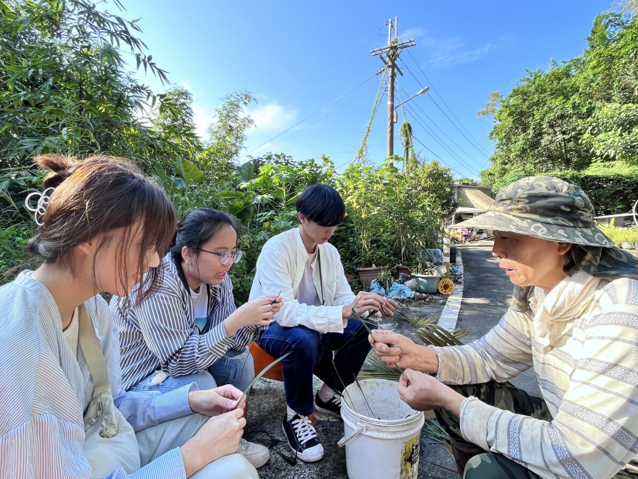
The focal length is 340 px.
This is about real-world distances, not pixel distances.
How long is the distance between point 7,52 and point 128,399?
392cm

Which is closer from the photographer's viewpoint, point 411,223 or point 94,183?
point 94,183

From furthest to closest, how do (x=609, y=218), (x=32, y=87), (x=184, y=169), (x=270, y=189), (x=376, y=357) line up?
1. (x=609, y=218)
2. (x=270, y=189)
3. (x=184, y=169)
4. (x=32, y=87)
5. (x=376, y=357)

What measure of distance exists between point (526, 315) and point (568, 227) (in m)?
0.59

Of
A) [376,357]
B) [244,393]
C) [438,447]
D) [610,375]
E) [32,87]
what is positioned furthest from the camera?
[32,87]

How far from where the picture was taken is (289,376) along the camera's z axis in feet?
7.13

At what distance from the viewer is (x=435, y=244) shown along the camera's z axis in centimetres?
803

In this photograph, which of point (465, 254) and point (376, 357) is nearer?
point (376, 357)

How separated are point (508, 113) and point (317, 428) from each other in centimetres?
2381

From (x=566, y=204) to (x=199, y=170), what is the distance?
5.15 m

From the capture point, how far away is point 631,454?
1.00 metres

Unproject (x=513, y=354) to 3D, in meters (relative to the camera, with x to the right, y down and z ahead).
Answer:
(0.97, 0.57, 1.68)

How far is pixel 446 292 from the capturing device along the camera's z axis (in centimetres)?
624

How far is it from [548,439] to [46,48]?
16.0 ft

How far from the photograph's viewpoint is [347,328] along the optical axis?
8.13ft

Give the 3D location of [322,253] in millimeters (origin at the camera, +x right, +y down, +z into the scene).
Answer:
(32, 106, 2774)

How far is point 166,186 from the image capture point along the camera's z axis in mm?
3899

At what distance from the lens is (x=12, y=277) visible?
7.64ft

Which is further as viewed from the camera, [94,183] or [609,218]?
[609,218]

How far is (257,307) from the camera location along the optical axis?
1882mm

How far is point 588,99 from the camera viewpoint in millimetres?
16857

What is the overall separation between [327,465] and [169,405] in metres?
1.08

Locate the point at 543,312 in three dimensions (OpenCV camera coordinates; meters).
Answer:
(0.94, 0.30, 1.41)
